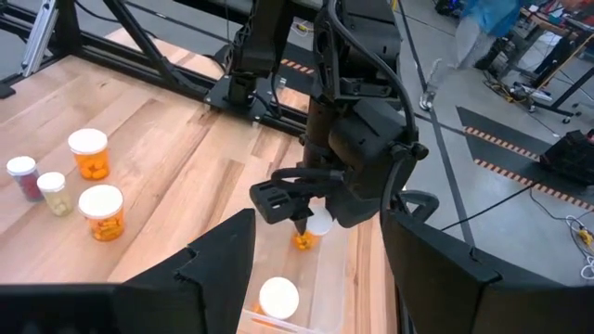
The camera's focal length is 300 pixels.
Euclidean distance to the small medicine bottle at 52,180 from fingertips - 39.5 cm.
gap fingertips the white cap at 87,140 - 42.5 cm.
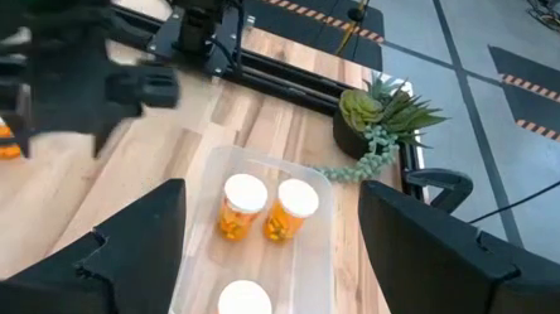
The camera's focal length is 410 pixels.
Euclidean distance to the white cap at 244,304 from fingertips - 26.8 cm.
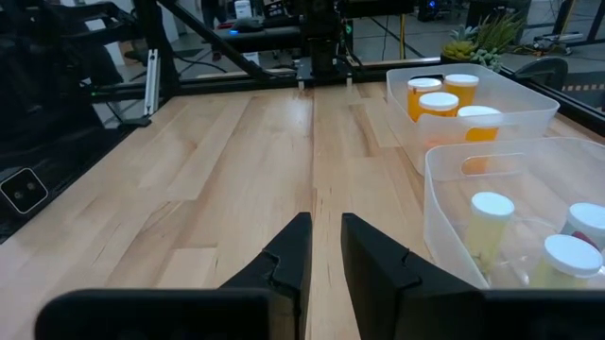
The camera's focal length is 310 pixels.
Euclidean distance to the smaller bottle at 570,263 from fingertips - 15.3 cm.
